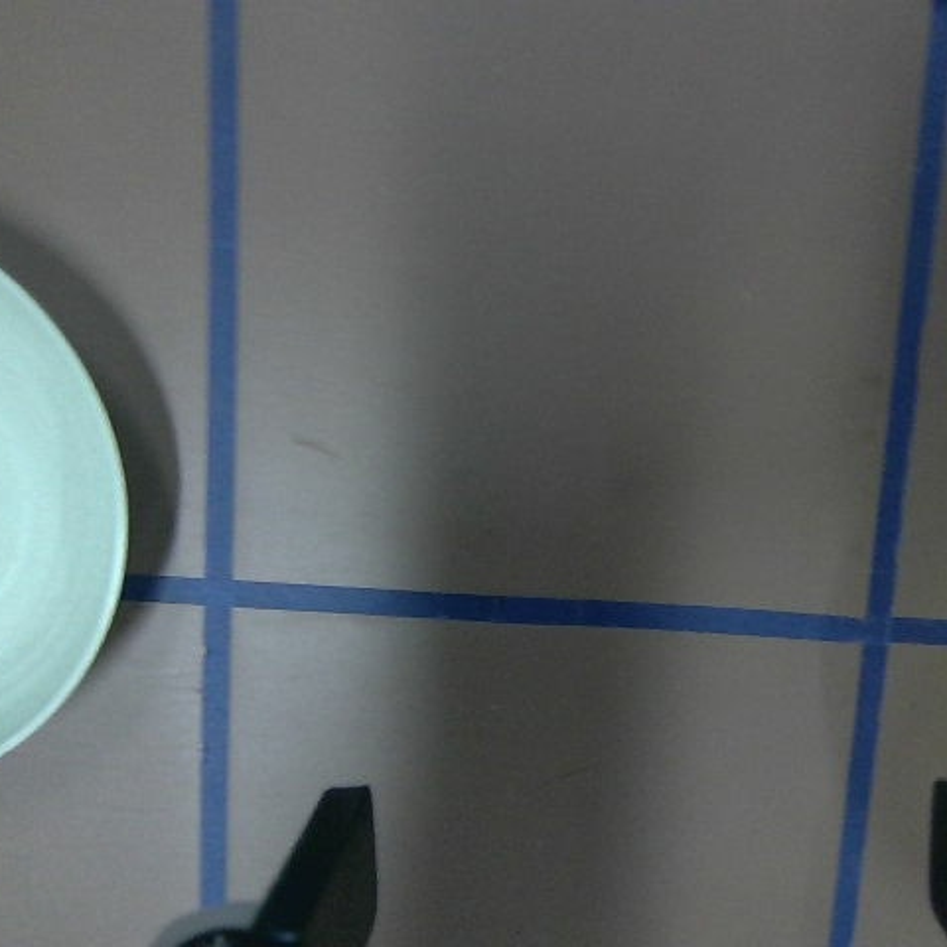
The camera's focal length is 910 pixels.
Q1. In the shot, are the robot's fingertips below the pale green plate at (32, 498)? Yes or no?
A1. Yes.

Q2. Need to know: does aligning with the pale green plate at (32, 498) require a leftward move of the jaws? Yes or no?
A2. Yes.

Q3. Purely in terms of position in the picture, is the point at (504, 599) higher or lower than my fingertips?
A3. Higher.

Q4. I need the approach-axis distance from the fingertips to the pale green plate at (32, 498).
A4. 0.162 m.

